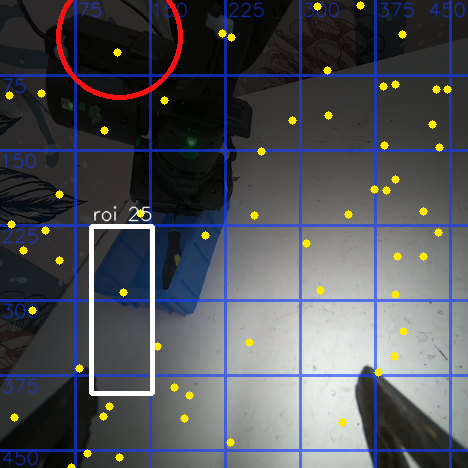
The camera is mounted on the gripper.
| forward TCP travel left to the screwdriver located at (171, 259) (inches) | 8.4 |
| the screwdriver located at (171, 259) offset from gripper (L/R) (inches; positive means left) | +2.4 |
